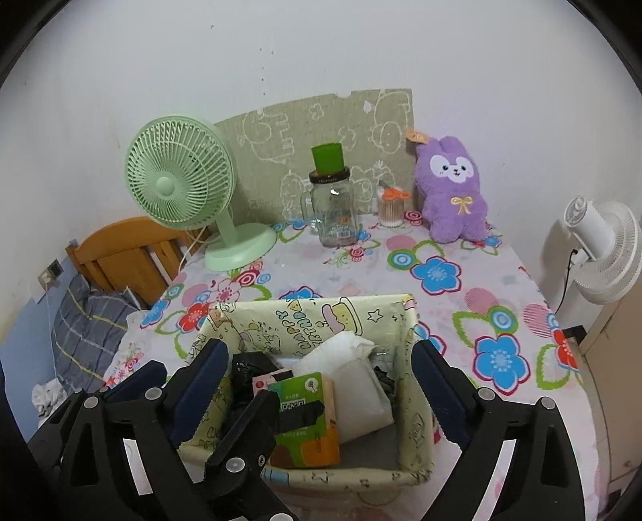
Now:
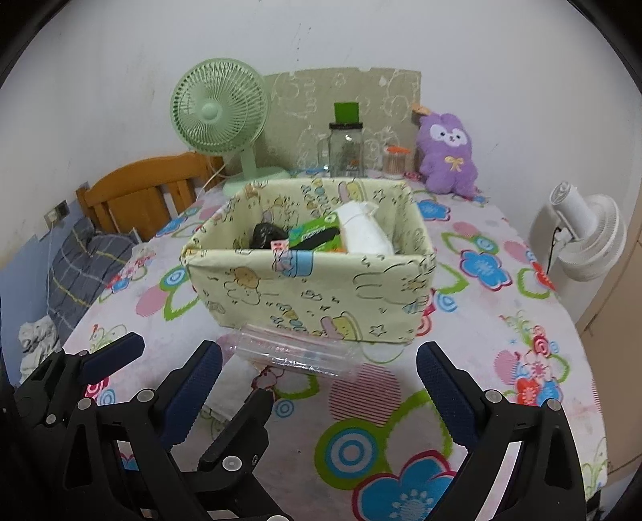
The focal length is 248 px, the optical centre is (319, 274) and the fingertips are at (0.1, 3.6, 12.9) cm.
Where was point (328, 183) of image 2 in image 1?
[308, 306]
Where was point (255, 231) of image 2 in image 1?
[233, 364]
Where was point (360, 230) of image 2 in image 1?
[352, 385]
